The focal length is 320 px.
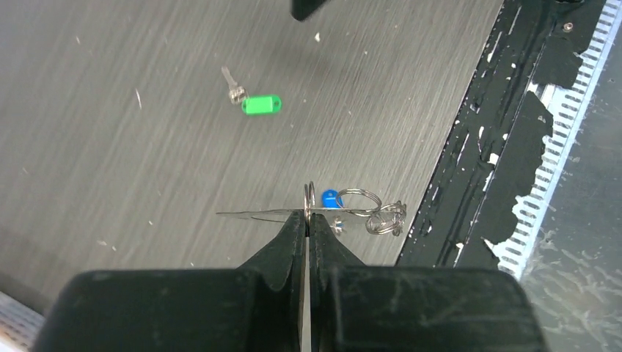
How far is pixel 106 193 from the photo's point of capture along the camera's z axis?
396mm

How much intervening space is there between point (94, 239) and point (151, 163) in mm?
119

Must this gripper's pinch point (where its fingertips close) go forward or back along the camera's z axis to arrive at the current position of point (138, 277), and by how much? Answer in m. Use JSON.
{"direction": "back", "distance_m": 0.115}

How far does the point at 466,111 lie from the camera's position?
0.367 m

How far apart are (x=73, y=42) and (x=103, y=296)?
52.8 cm

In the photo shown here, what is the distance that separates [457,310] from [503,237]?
1.236ft

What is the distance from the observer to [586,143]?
35.0cm

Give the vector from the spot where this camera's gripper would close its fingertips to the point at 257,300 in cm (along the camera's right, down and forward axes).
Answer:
(-0.5, -0.1, -10.7)

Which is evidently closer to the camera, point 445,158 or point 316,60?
point 445,158

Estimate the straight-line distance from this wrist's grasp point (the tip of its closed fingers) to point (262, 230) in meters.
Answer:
0.236

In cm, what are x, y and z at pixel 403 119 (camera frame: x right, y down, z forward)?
(11.0, -6.9, 37.3)

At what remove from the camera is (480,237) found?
0.350 m

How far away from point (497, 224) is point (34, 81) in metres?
0.612

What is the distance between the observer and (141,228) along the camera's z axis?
38.7 cm

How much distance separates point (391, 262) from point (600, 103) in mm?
296

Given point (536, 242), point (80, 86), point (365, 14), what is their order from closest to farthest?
point (536, 242), point (365, 14), point (80, 86)

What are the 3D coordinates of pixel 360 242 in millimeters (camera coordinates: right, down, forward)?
(57, 74, 363)

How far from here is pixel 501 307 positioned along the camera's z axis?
0.032 meters

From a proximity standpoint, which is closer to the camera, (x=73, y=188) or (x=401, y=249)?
(x=401, y=249)

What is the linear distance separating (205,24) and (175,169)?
7.54 inches

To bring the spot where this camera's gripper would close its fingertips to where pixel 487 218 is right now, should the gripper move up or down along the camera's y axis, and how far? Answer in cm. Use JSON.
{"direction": "down", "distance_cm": 2.8}

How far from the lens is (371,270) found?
3.4cm

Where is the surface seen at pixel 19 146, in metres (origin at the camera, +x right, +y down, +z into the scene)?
(-0.385, -0.042, 0.414)

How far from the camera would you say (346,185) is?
371 mm

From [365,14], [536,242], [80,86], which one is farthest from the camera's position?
[80,86]

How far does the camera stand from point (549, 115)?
1.164 feet
